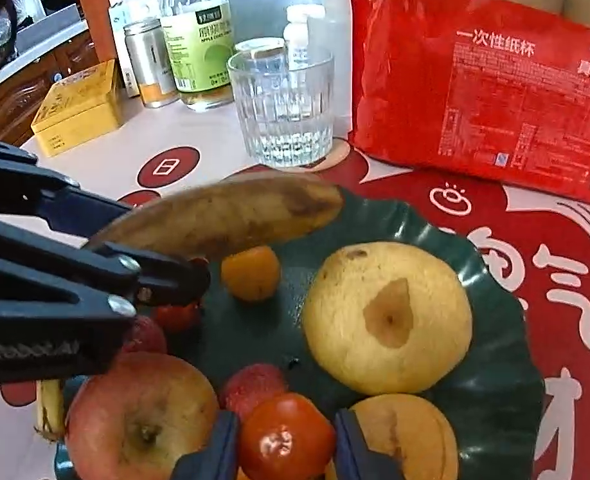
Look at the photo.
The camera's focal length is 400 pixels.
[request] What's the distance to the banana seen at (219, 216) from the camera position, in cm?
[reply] 15.0
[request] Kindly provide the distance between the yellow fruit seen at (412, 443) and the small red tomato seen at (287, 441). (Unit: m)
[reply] 0.042
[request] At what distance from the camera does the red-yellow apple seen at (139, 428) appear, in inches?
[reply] 4.6
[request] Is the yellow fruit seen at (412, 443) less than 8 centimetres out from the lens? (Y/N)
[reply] N
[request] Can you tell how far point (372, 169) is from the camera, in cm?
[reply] 31.1
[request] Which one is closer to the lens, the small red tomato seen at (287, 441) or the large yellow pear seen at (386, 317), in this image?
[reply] small red tomato
